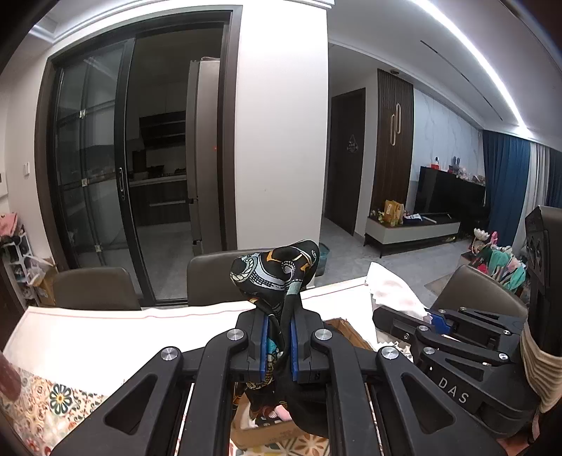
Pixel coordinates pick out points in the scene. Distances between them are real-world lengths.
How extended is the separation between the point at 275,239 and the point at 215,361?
141.9 cm

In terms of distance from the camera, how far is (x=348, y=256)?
2440 millimetres

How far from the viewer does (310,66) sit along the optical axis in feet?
3.44

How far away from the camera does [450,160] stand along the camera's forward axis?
2.60m

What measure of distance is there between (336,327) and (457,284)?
0.56 metres

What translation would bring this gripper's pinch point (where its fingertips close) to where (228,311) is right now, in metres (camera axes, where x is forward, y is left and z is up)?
(0.436, 0.138, -0.169)

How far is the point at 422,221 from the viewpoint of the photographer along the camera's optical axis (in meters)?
2.46

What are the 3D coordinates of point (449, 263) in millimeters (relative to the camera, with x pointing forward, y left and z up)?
(2216, -2297, -340)

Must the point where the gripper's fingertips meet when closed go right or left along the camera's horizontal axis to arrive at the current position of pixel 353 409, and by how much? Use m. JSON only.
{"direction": "right", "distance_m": 0.020}

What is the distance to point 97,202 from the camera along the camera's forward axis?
43.71 inches

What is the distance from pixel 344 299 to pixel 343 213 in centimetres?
274.9

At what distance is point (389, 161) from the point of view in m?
2.31

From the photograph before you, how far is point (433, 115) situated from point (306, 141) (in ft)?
8.79

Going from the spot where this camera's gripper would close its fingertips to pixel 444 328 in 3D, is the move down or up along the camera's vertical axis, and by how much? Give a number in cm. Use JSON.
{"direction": "down", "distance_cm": 3.0}

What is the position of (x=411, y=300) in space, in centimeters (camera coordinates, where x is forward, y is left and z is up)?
(13.8, -10.2, -4.8)

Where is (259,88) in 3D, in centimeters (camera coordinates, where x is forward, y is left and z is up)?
(105.1, 11.3, 88.8)

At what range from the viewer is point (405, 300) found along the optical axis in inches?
5.57

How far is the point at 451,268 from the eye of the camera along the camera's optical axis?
2.11 metres

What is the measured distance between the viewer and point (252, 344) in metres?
0.07

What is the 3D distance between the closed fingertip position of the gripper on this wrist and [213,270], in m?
0.54

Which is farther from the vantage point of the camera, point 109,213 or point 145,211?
point 145,211

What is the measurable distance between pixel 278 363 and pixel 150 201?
11.365ft

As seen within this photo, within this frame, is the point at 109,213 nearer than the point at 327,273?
Yes

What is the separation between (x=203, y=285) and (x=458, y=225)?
3885 mm

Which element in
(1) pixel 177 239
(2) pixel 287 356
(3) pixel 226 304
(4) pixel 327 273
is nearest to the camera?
(2) pixel 287 356

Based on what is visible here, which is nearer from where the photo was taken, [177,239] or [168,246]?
[168,246]

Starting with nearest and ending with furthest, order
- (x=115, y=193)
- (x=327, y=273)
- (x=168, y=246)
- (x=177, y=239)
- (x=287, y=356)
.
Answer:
(x=287, y=356)
(x=115, y=193)
(x=327, y=273)
(x=168, y=246)
(x=177, y=239)
